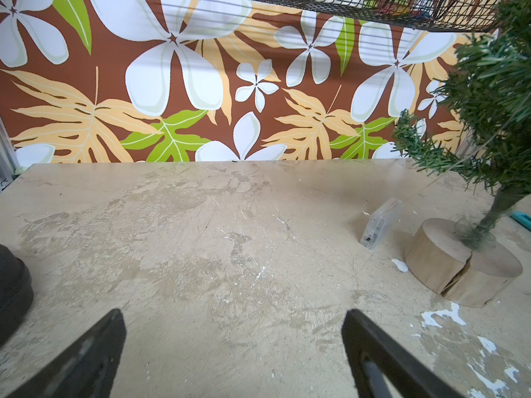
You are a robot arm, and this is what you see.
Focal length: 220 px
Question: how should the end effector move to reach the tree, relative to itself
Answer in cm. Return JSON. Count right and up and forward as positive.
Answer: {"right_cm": 21.4, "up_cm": 8.0, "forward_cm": 13.6}

